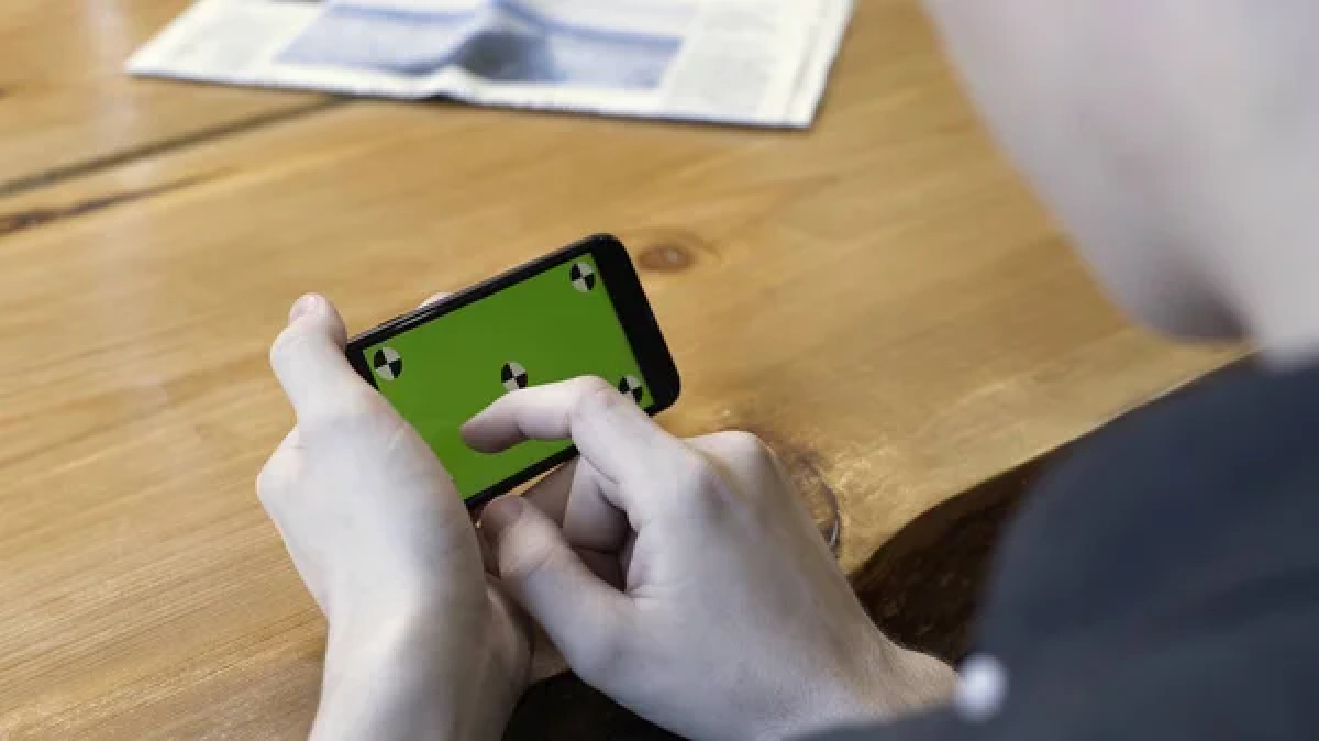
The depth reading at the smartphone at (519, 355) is 91.3 centimetres.
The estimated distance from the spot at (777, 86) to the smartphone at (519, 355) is 36.7 centimetres.
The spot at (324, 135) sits 116.9 centimetres from the camera.
